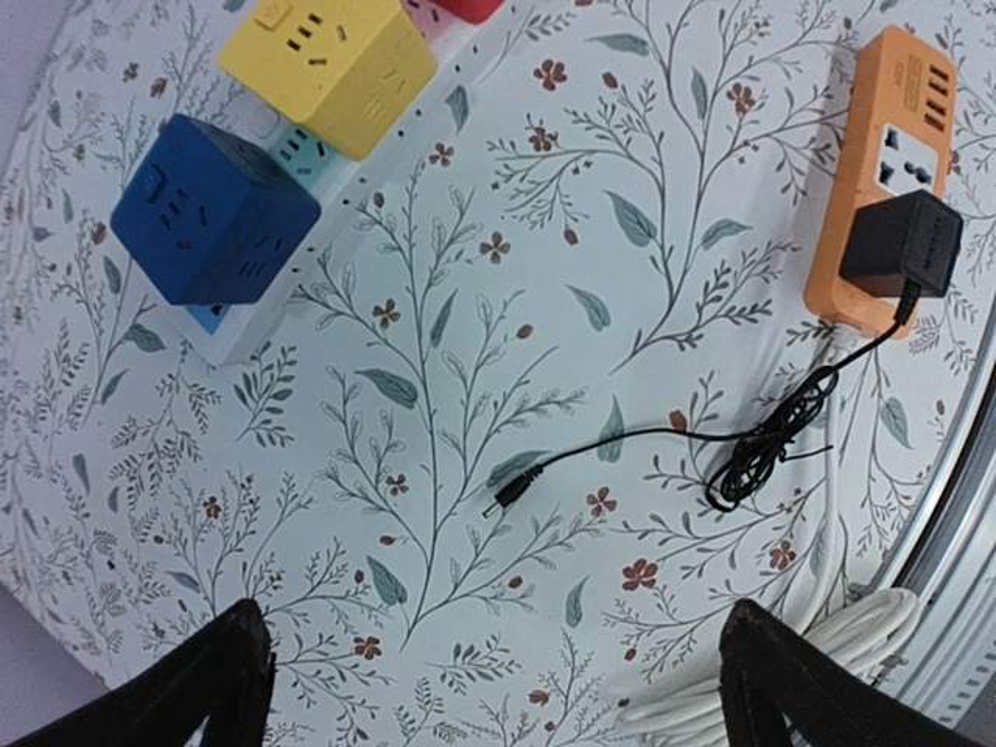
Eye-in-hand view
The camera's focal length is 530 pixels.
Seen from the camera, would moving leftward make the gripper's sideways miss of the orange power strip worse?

Yes.

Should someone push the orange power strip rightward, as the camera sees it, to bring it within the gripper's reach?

No.

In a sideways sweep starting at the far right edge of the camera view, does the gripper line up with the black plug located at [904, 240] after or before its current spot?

Before.

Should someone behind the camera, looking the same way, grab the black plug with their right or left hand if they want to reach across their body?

Left.

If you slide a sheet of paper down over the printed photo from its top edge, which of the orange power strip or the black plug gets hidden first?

The orange power strip.

